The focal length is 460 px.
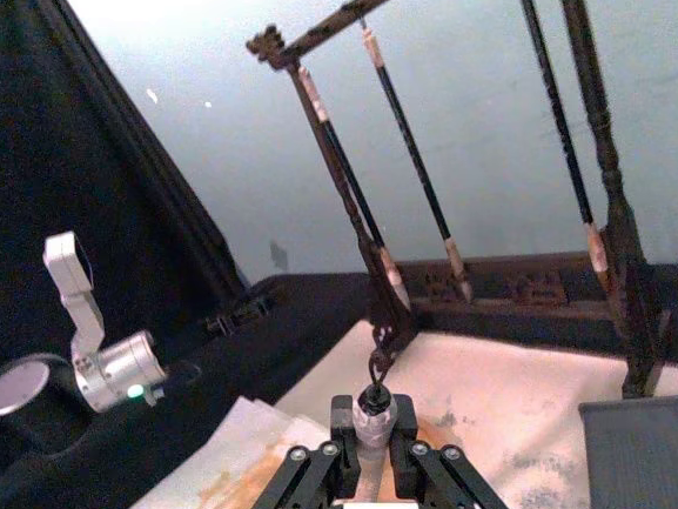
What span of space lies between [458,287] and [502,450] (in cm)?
15.3

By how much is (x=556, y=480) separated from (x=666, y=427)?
8.6 centimetres

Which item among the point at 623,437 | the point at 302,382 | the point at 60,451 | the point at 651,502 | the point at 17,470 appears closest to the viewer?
the point at 651,502

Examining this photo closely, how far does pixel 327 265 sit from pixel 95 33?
70.5cm

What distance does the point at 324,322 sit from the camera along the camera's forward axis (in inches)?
27.34

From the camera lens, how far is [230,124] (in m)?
0.850

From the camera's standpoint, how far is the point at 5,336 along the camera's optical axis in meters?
0.867

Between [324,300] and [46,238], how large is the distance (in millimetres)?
588

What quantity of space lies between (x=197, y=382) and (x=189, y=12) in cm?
59.1

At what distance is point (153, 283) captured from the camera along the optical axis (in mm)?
1050

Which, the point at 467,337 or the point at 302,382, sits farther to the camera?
the point at 302,382

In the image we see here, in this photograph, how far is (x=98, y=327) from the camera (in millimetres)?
429

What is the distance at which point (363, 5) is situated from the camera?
0.351 m

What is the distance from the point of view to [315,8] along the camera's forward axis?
588 mm

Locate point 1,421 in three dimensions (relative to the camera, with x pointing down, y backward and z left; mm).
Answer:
(152, -420, 306)

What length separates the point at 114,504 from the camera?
0.519 metres

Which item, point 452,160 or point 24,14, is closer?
point 452,160

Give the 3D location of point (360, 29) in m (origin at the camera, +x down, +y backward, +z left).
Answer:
(-0.272, -0.561, -0.026)

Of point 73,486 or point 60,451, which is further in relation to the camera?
point 73,486

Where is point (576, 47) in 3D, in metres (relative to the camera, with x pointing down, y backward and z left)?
(-0.124, -0.273, -0.142)

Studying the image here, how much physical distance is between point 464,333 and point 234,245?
72.0 cm

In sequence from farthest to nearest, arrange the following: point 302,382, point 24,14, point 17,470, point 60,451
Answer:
point 24,14 > point 17,470 > point 302,382 > point 60,451

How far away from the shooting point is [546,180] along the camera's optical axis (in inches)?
19.84
